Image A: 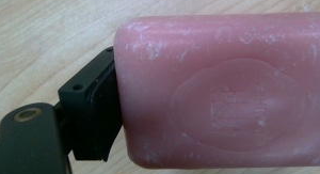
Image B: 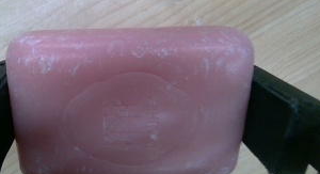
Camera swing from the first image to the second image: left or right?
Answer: Right
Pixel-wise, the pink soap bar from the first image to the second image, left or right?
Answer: Left
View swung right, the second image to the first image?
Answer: No
